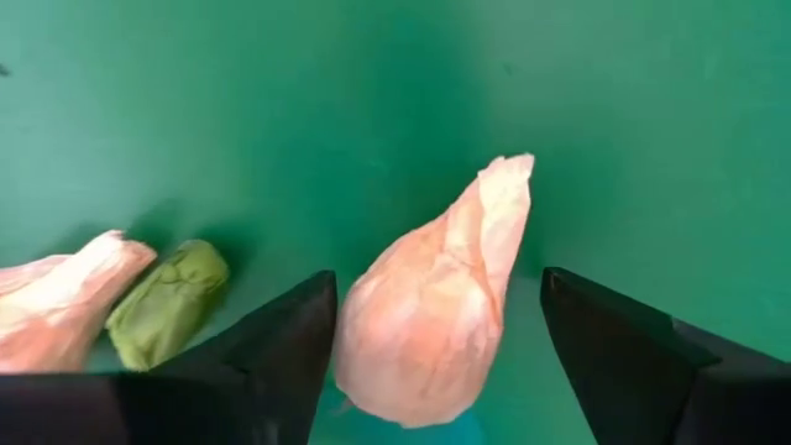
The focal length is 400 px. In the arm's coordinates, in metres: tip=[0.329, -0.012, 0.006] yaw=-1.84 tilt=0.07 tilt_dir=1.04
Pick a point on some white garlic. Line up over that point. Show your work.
White garlic: at (433, 309)
Where the gripper would land: (433, 292)
Gap right in the picture ~ -0.001 m
Gap up in the picture ~ 0.008 m, after correcting for the viewing angle (in raw pixels, the point is below the landing spot)
Picture right, in the arm's axes = (cos(yaw), sin(yaw)) = (cos(-1.84), sin(-1.84)) = (-0.266, -0.964)
Picture up, in the arm's axes = (-sin(yaw), cos(yaw)) = (0.964, -0.266)
Move = gap right * picture right + gap up * picture up = -0.001 * (-0.266, -0.964) + 0.008 * (0.964, -0.266) = (0.008, -0.001) m
New position = tip + move = (0.329, -0.012) + (0.008, -0.001) = (0.337, -0.013) m
Length of the move = sqrt(0.008**2 + (-0.001)**2) = 0.008 m
Lined up to begin with (within 0.02 m)? 0.008 < 0.02, so yes
